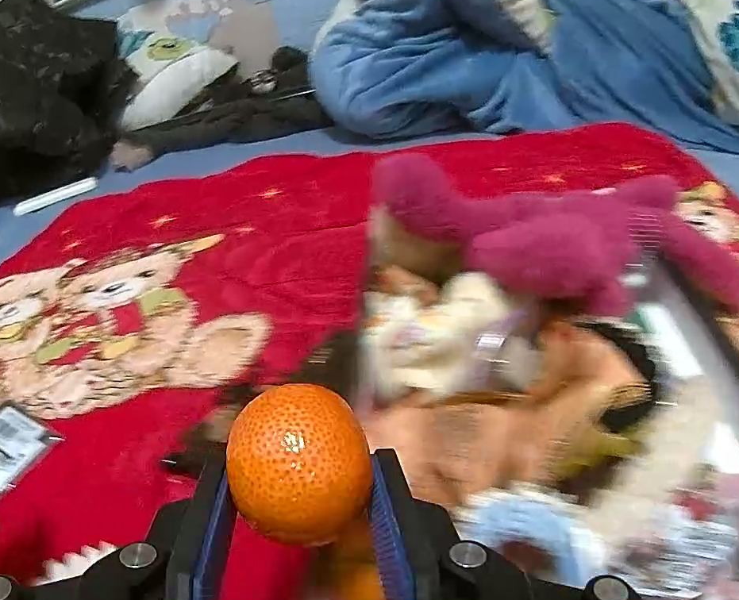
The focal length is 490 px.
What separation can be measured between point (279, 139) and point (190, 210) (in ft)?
1.214

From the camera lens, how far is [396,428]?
0.172m

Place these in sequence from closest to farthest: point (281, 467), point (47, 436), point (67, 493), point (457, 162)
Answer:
point (281, 467) → point (67, 493) → point (47, 436) → point (457, 162)

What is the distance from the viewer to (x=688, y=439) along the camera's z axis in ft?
0.531

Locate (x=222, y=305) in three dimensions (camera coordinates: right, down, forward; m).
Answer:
(-0.116, 0.003, 0.375)

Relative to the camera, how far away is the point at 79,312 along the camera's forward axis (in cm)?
38.7

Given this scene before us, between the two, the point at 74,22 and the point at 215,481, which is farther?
the point at 74,22

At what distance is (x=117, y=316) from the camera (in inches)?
14.94

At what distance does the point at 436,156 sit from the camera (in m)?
0.604

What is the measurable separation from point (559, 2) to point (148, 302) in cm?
80.3

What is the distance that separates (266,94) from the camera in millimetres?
945

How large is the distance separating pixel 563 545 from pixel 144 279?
1.352ft

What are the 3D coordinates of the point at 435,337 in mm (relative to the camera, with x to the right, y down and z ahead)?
(29, 16, 212)

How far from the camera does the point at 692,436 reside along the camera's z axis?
16.3 cm

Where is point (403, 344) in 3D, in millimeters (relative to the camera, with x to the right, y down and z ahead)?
(15, 19, 216)

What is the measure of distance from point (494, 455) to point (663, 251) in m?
0.192

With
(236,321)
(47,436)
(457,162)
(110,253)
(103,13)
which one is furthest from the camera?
(103,13)

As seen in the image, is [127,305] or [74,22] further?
[74,22]

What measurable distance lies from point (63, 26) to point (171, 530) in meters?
1.314

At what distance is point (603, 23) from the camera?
2.203ft

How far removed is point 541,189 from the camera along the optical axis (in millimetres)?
494

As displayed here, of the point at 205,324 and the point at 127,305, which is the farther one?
the point at 127,305

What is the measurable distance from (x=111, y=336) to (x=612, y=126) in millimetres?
679
